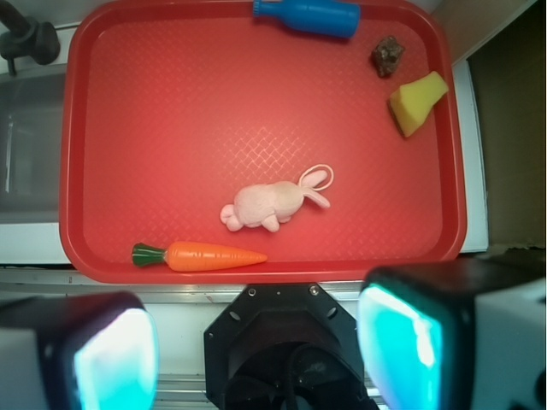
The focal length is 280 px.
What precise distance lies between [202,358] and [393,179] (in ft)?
0.877

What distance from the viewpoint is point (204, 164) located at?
287mm

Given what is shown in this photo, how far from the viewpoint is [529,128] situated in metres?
0.243

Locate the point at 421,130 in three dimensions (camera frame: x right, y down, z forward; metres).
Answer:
(0.174, -0.085, 0.294)

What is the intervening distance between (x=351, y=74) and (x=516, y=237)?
240mm

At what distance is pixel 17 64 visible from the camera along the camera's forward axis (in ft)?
0.971

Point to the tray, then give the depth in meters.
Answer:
(256, 86), 0.294 meters

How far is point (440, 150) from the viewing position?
29.2 centimetres

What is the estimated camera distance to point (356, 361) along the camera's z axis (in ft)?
0.846

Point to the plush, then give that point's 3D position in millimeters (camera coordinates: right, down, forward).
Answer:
(269, 202), at (9, -6, 251)

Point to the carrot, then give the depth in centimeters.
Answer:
(198, 254), 25.9 centimeters

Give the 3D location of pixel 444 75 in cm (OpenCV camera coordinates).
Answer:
(19.8, -14.4, 28.7)

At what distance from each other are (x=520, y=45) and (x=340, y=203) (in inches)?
9.34

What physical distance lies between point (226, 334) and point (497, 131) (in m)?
0.350

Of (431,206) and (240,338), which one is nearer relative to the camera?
(240,338)

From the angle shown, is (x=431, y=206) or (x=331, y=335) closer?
(x=331, y=335)

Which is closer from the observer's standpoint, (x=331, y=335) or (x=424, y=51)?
(x=331, y=335)

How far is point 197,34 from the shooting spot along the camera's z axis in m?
0.296

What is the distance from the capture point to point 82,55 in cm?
28.6

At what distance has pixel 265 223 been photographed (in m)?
0.255
